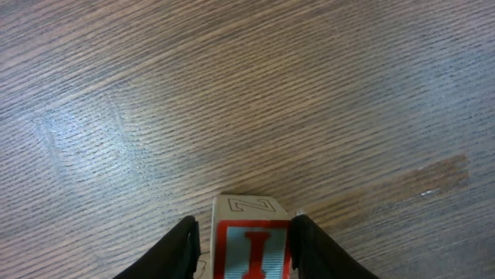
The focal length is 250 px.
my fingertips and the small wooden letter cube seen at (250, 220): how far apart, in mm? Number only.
12
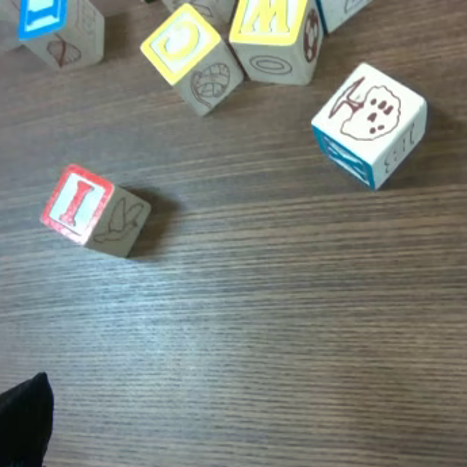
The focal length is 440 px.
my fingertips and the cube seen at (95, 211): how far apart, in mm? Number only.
124
